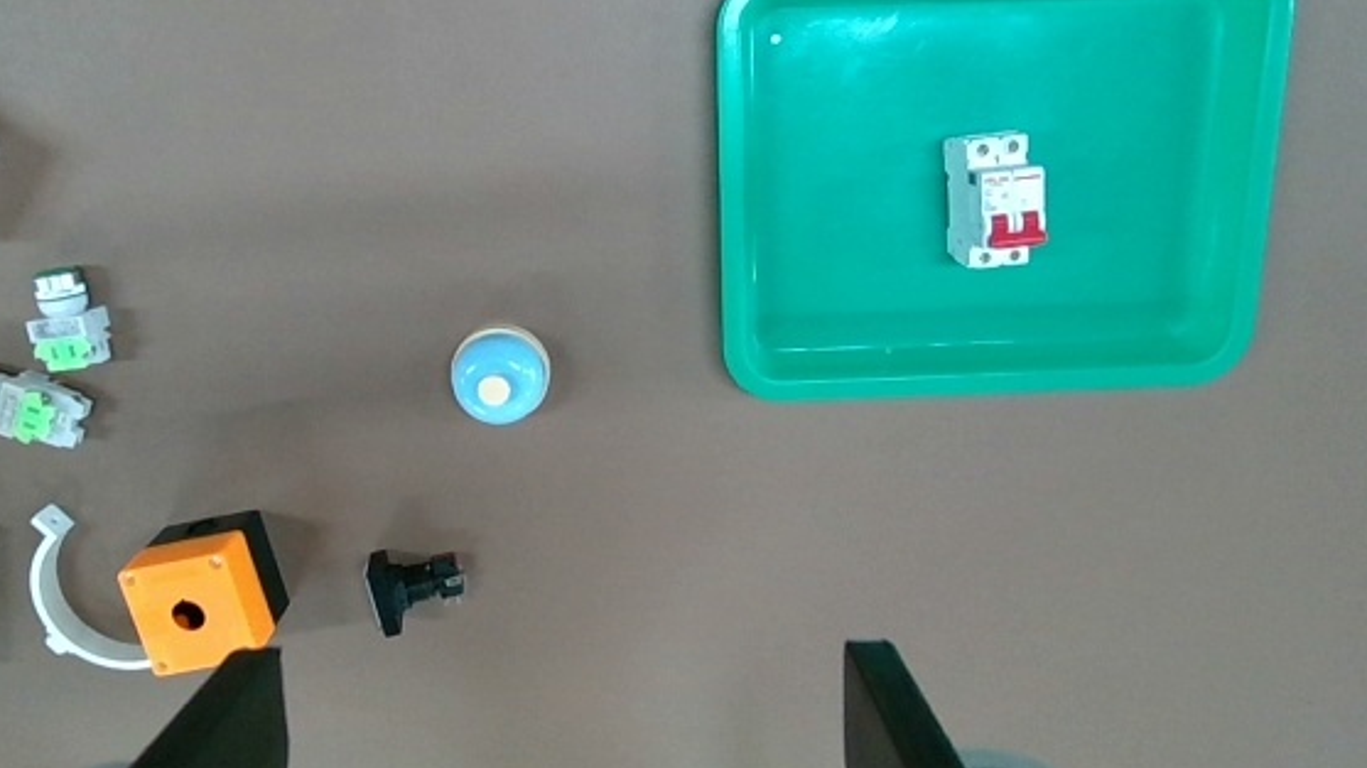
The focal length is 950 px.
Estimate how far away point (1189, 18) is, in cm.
56.8
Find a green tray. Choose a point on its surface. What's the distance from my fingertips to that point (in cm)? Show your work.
Where the fingertips would meet: at (564, 661), depth ≈ 16.4 cm
Green tray: at (1137, 65), depth ≈ 57.6 cm
Forward = object depth - fingertip depth = 57.6 - 16.4 = 41.2 cm
Right of the fingertips ≈ 32.3 cm
Down from the fingertips ≈ -21.3 cm
Distance = √(forward² + right² + down²) = √(41.2² + 32.3² + (-21.3)²) = 56.5 cm
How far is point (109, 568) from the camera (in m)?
0.669
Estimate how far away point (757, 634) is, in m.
0.677
